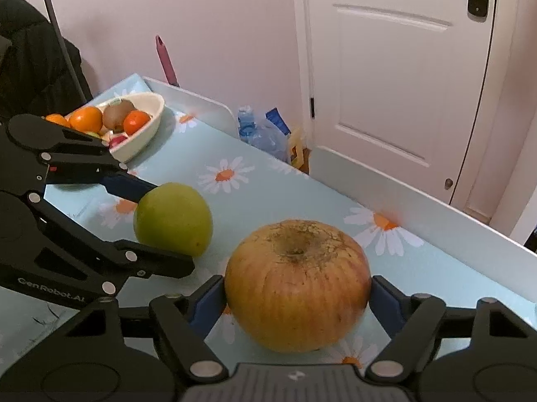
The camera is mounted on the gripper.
I'd like to know which is nearer the camera: the big apple or the bowl.
(a) the bowl
(b) the big apple
Answer: b
In this image, is the big apple narrower than 5 inches?
(a) Yes
(b) No
Answer: a
What's the distance between the big apple seen at [297, 285] and the bowl seen at [149, 129]?
(a) 56 inches
(b) 12 inches
(c) 25 inches
(d) 123 inches
Answer: b
